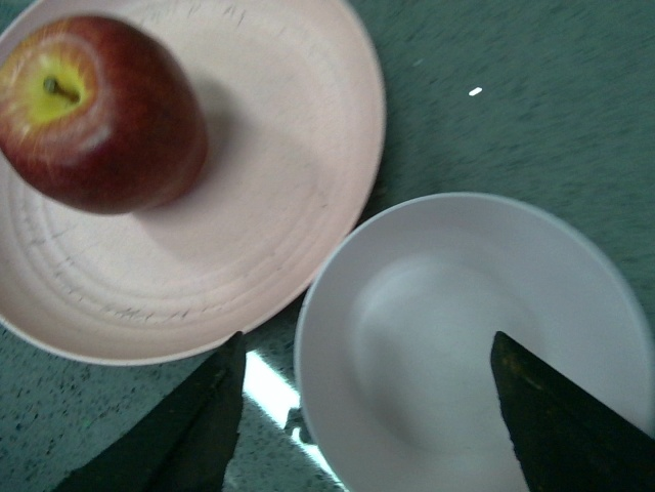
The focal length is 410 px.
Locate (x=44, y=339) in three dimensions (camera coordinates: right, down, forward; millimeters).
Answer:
(-128, 40, 182)

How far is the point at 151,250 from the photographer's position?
0.213m

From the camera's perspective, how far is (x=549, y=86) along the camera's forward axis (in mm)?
212

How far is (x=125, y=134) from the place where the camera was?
0.151m

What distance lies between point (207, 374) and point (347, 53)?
0.181 meters

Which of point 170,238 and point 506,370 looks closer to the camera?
point 506,370

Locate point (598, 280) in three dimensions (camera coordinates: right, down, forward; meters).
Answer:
(0.094, 0.010, 0.140)

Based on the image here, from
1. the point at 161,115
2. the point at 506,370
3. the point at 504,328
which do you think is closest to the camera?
the point at 506,370

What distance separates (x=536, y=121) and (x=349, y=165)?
100mm

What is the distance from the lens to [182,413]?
0.072m

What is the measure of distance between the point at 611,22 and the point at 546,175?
0.317 feet

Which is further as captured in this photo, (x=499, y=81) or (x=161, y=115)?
(x=499, y=81)

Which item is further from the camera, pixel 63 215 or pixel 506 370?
pixel 63 215

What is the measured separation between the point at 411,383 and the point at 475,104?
0.148 metres

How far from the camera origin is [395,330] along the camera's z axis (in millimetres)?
189

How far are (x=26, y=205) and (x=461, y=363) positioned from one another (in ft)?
0.797

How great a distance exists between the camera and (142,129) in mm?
154

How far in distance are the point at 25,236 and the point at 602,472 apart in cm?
26.1

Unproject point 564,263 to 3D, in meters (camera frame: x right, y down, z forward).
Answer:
(0.087, 0.005, 0.149)

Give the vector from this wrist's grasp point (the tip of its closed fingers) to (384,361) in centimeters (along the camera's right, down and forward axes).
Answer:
(1.8, 2.8, 8.6)

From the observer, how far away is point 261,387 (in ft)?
0.638

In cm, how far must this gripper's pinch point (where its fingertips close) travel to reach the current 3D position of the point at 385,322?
9.1

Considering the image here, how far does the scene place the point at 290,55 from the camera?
232 mm

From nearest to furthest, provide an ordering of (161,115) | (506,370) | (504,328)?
(506,370) < (161,115) < (504,328)

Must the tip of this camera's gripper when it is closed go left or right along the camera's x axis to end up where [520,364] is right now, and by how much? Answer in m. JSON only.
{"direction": "right", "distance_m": 0.034}

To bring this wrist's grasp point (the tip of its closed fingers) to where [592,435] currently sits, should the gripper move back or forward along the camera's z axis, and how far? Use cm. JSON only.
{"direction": "back", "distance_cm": 3.2}

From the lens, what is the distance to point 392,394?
0.600 feet
